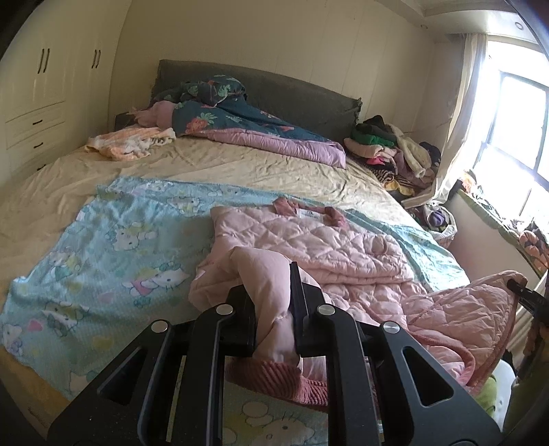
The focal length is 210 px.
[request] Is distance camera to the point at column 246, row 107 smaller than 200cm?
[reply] Yep.
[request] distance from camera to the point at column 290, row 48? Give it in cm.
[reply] 172.0cm.
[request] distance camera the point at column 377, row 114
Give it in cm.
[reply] 216.5cm.
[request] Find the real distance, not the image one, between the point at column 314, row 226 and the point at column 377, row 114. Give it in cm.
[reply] 243.2cm.
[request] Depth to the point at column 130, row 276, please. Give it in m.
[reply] 0.313m.
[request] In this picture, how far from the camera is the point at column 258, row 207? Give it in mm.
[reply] 631mm.
